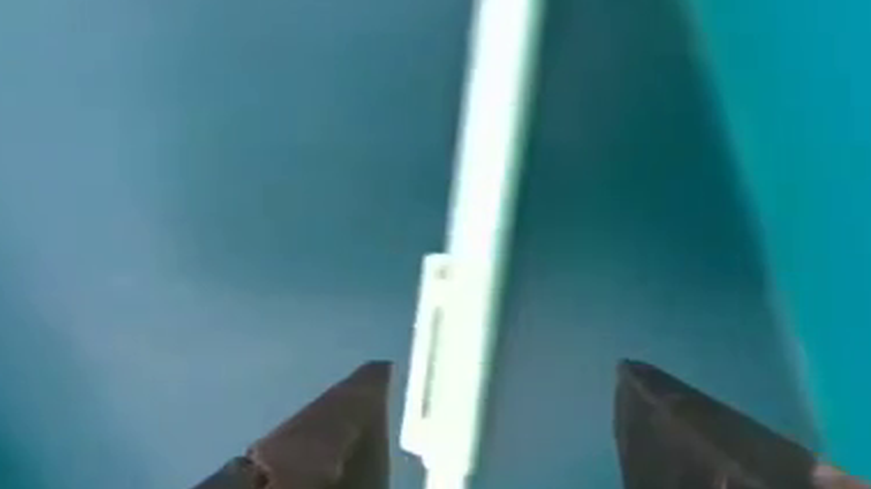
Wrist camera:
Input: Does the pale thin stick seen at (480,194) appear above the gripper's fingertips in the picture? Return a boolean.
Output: True.
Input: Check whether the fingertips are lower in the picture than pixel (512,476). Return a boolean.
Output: False.
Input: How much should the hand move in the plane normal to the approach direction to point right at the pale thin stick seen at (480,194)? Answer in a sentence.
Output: To center the pale thin stick seen at (480,194) on the tool axis, the gripper moves 0.2 inches to the left and 1.0 inches up.
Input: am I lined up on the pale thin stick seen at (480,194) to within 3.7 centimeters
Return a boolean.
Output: True
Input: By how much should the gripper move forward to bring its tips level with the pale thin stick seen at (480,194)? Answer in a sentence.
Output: Only counting the approach direction, the pale thin stick seen at (480,194) is forward of the fingertip plane by 1.0 inches.
